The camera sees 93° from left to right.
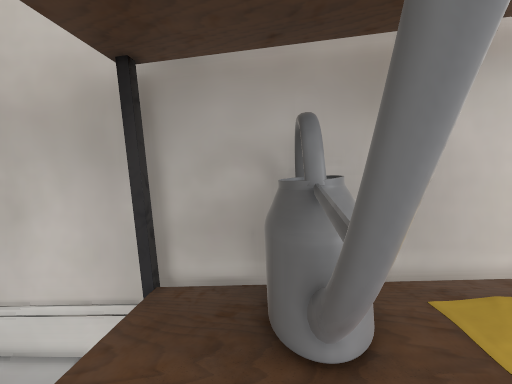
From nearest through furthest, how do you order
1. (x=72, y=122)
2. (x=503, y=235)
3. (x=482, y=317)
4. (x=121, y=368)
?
1. (x=121, y=368)
2. (x=482, y=317)
3. (x=503, y=235)
4. (x=72, y=122)

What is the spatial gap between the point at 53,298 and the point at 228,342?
58.3cm

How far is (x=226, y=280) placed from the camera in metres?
0.575

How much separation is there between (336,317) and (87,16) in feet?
1.544

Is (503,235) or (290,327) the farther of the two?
(503,235)

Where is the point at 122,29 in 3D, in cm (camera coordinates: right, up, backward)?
(-20.4, 24.8, -37.0)

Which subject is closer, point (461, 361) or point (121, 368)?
point (461, 361)

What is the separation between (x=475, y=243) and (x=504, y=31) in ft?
1.388

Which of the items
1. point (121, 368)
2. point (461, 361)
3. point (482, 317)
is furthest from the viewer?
point (482, 317)

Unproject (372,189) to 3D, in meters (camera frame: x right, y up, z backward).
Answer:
(0.042, 0.001, -0.088)

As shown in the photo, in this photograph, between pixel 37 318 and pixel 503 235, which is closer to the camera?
pixel 503 235

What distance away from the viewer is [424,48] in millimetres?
56

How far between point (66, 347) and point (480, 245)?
3.301 feet

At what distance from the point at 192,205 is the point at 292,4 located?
1.384 feet

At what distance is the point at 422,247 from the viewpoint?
52.3 centimetres

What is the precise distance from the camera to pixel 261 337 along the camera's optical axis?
0.322m

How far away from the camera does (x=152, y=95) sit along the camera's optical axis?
1.810 ft

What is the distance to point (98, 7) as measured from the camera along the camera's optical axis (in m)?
0.320

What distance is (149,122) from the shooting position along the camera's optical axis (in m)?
0.558

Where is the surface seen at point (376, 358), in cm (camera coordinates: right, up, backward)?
(13.6, -18.8, -27.3)

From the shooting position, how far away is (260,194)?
54.8cm

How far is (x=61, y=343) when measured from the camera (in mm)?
621

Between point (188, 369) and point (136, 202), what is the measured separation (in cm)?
30.7
